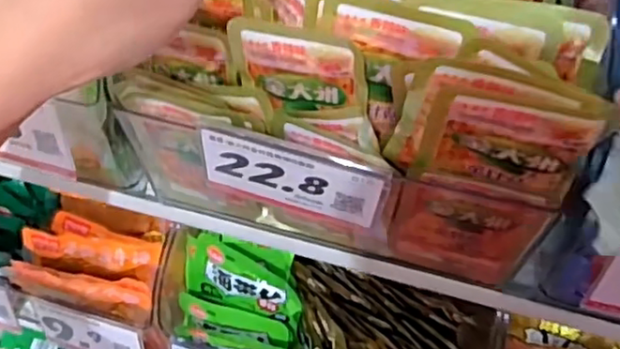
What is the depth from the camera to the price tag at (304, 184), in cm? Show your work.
Edge pixels: (202, 152), (380, 204)
Actual size across the view ≈ 9.8 cm
Size in the image = sqrt((380 - 202)^2 + (204 - 152)^2) = 185 px
Focal length ≈ 640 px
Distance from the camera = focal length * actual size / size in the image = 640 * 9.8 / 185 = 33.9 cm
